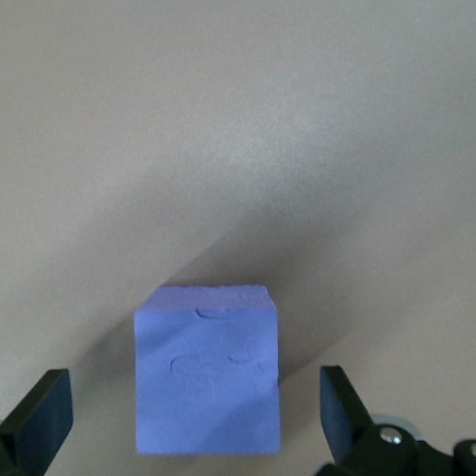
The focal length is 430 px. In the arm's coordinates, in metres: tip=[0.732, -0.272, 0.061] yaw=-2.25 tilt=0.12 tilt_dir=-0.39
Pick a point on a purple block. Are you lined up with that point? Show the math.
Purple block: at (208, 370)
Where the gripper would land: (199, 363)
Gap right in the picture ≈ 0.003 m
Gap up in the picture ≈ -0.002 m
Picture right, in the arm's axes = (cos(yaw), sin(yaw)) = (cos(-2.25), sin(-2.25)) = (-0.628, -0.778)
Picture up, in the arm's axes = (-sin(yaw), cos(yaw)) = (0.778, -0.628)
Move = gap right × picture right + gap up × picture up = 0.003 × (-0.628, -0.778) + (-0.002) × (0.778, -0.628) = (-0.003, -0.001) m
Target = tip + move = (0.732, -0.272) + (-0.003, -0.001) = (0.729, -0.273) m
Length of the move = √((-0.003)² + (-0.001)²) = 0.003 m
Lined up (within 0.02 m)? 0.003 < 0.02, so yes
